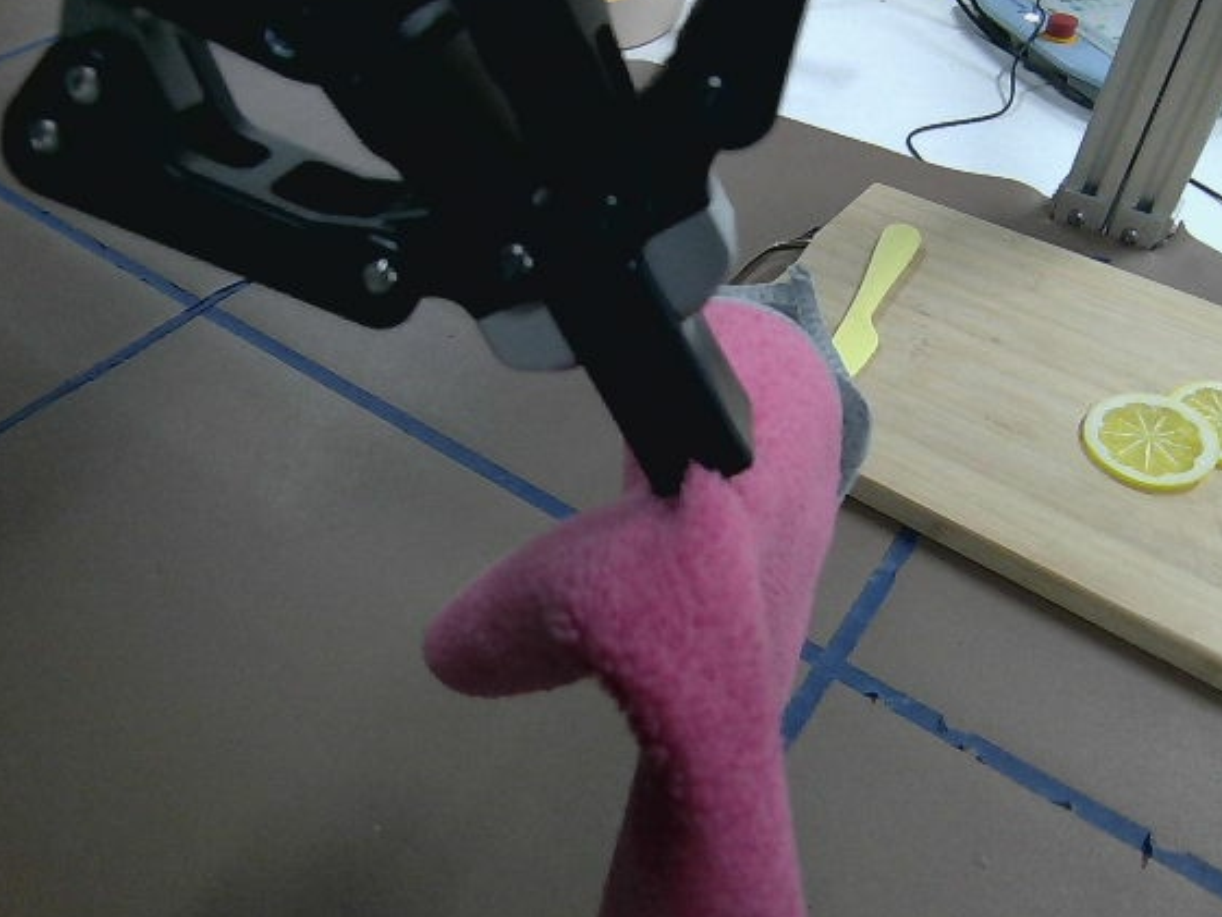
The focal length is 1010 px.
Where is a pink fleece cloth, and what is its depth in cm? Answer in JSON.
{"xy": [748, 536], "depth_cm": 18.9}
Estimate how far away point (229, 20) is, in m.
0.135
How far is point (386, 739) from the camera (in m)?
0.387
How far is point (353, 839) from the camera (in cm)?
35.9
